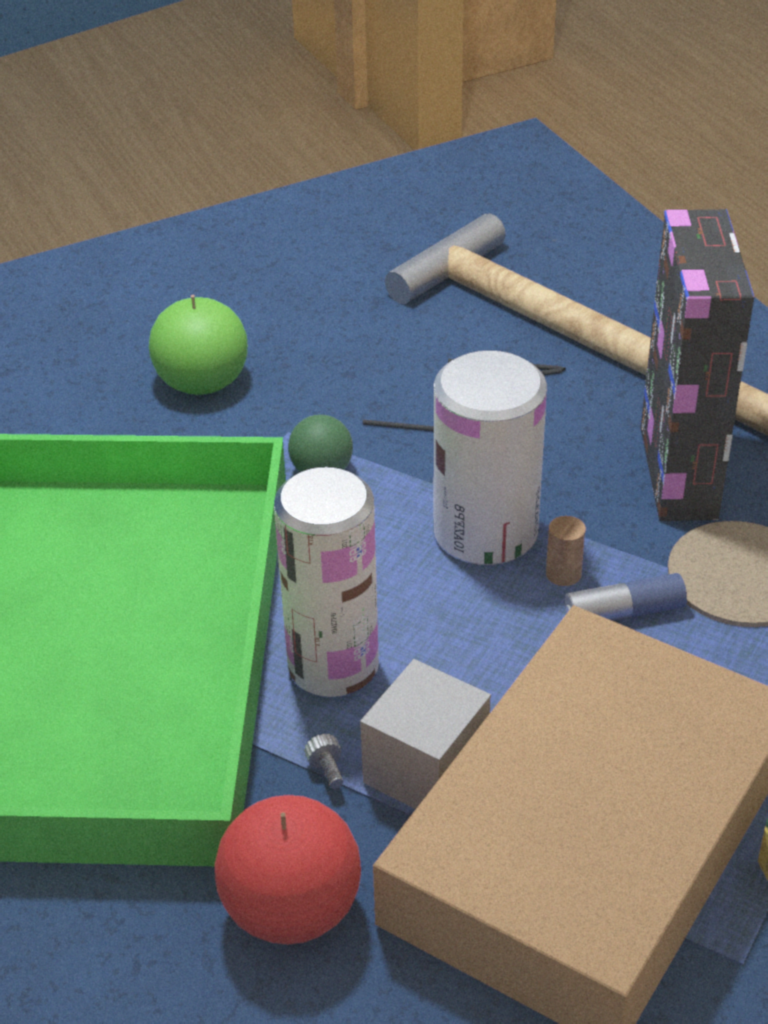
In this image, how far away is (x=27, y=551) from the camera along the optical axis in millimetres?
1018

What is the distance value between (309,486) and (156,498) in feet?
0.73

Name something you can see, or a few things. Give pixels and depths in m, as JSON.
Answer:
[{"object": "can", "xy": [488, 456], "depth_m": 0.942}, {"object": "cylinder", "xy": [565, 550], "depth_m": 0.971}]

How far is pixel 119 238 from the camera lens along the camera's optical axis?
1.30 meters

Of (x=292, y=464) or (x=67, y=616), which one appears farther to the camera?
(x=292, y=464)

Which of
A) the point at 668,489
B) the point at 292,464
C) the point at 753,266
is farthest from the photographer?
the point at 753,266

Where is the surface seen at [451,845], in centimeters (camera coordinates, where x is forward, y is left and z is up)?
(78.5, -3.3, -16.2)

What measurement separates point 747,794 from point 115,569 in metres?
0.41

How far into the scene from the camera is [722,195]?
2755 mm

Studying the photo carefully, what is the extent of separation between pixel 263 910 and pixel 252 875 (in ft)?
0.06

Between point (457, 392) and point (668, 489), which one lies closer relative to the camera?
point (457, 392)

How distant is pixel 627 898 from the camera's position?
0.76 meters

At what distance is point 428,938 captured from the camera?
79.0cm

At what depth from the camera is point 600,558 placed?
39.69 inches

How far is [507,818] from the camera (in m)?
0.80

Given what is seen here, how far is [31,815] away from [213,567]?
0.762ft

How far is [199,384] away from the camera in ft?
3.65

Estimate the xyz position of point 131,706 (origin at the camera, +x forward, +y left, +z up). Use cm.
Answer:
(91.9, 14.4, -11.1)
